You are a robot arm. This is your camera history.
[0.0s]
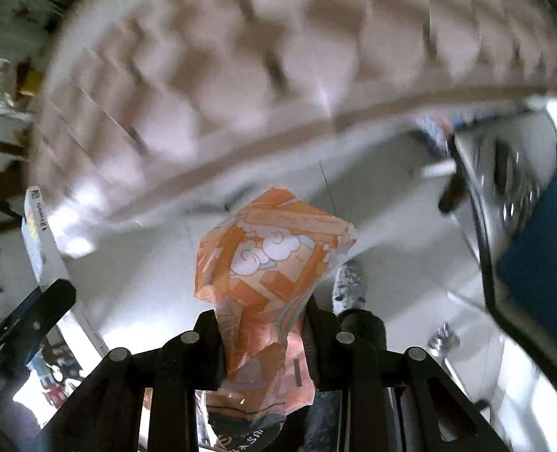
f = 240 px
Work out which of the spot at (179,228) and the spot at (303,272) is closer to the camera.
the spot at (303,272)
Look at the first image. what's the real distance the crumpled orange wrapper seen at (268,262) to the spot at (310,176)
81.1 cm
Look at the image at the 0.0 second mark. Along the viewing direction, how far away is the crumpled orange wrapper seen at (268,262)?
8.8 cm
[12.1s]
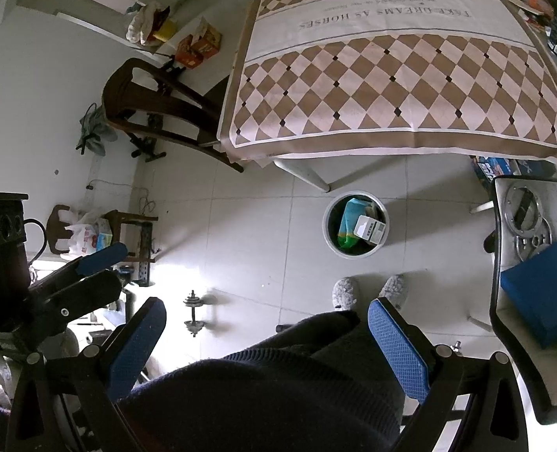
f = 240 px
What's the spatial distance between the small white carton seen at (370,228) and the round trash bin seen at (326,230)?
17.7 cm
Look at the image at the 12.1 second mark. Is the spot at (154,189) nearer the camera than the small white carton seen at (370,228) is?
no
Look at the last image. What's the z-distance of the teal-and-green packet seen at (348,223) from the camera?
87.6 cm
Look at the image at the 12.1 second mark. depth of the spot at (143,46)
252.9 cm
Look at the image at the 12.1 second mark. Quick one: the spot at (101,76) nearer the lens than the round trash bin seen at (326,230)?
no
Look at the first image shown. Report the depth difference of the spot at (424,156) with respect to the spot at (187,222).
-22.6 cm
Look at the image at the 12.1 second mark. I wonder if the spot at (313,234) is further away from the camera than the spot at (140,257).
no
